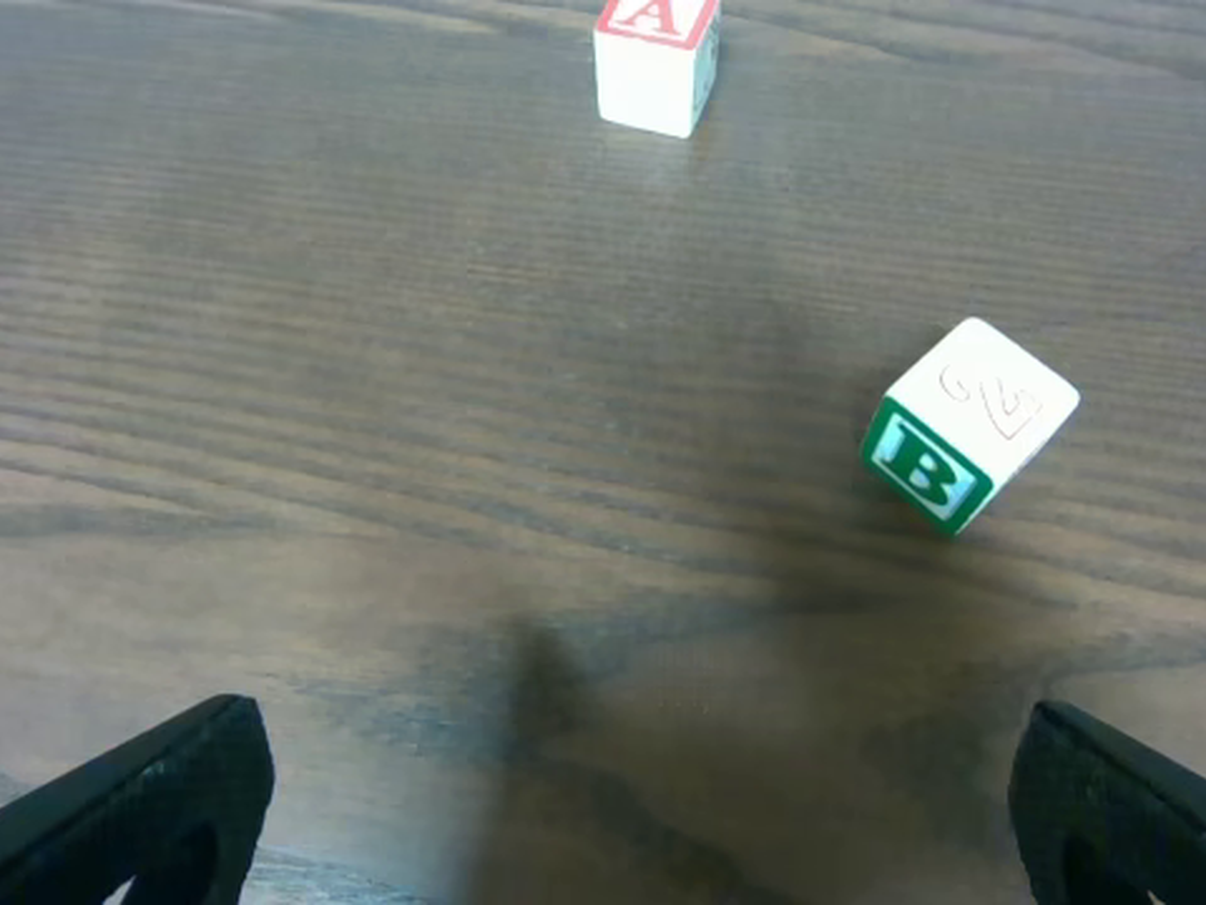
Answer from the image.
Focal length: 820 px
To pick up the block seen at (x=983, y=403), how wide is it across in m? A rough figure will do. Tell me briefly.

Around 0.04 m, I'd say.

Guess how far the block seen at (x=983, y=403) is from the lens. [m] A rough figure will do. Tell me briefly.

The block seen at (x=983, y=403) sits about 0.17 m away.

